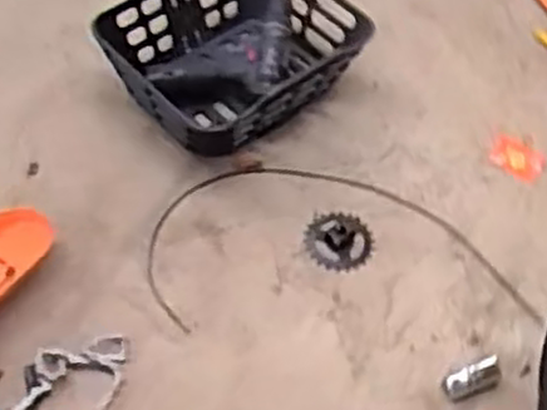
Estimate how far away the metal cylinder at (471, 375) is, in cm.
99.1
